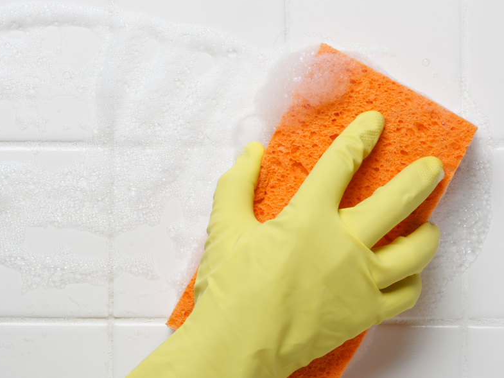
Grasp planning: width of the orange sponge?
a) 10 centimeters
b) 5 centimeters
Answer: a
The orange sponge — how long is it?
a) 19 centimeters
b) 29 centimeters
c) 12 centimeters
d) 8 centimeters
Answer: a
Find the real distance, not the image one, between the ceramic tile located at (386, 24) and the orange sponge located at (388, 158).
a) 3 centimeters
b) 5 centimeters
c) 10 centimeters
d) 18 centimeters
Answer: c
